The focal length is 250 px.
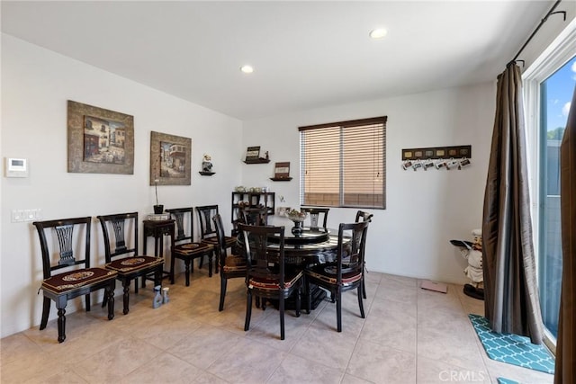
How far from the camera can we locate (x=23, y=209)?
237cm

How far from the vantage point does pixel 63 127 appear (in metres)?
2.64

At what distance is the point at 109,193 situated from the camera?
3.06 meters

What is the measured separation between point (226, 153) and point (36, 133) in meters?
2.74

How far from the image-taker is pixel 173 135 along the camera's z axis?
381 centimetres

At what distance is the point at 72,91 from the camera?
106 inches

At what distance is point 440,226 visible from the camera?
140 inches

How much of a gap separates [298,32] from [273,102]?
189cm

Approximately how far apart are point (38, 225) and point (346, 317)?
3.19 meters

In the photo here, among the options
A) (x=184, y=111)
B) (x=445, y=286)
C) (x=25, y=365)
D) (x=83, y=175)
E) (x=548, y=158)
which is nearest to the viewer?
(x=25, y=365)

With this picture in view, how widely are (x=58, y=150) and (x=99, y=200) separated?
0.66 m

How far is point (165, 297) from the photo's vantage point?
9.50 feet

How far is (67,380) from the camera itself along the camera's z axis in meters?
1.74

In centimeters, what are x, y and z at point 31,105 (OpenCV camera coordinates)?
(-252, -85, 241)

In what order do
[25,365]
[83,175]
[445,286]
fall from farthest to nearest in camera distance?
1. [445,286]
2. [83,175]
3. [25,365]

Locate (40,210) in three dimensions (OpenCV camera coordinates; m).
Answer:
(-2.50, 0.19, 2.47)

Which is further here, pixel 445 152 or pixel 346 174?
pixel 346 174

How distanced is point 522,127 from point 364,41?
63.4 inches

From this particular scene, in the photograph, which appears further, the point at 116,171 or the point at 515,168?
the point at 116,171

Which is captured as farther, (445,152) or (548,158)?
(445,152)

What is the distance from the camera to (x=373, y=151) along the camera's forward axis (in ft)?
13.1

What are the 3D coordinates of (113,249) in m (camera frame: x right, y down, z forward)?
(-2.17, 0.72, 3.06)

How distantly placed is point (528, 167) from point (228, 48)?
3.09 meters
